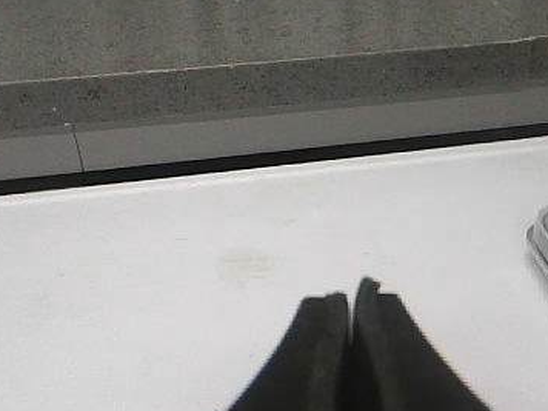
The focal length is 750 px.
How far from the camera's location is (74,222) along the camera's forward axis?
23.19 inches

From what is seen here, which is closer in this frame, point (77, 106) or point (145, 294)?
point (145, 294)

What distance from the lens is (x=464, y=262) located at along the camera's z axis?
1.682 feet

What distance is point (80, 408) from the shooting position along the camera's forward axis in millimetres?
434

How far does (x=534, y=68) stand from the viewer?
60.4 centimetres

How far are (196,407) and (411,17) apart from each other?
386 millimetres

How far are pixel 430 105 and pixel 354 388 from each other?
0.542m

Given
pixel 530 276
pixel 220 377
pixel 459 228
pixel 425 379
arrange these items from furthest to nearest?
pixel 459 228 → pixel 530 276 → pixel 220 377 → pixel 425 379

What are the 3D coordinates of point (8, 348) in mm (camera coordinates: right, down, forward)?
(-158, 85, 479)

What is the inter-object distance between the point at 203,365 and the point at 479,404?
1.247 feet

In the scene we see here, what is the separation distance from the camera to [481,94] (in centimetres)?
62.5

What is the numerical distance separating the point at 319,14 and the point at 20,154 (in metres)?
0.275

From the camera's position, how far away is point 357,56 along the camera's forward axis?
58.5 centimetres

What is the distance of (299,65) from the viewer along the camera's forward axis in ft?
1.920

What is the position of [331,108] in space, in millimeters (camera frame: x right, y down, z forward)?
(47, -80, 619)

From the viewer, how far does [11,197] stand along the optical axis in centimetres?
62.3

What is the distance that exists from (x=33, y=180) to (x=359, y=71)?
27.7 cm

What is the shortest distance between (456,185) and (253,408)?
529 millimetres

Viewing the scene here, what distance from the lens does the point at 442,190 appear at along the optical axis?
589 mm

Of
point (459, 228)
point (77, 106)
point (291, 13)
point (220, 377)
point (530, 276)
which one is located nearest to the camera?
point (220, 377)

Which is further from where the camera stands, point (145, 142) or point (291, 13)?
point (291, 13)

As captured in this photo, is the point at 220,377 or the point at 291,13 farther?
the point at 291,13

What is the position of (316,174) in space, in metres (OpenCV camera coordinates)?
(0.035, -0.025, 0.621)
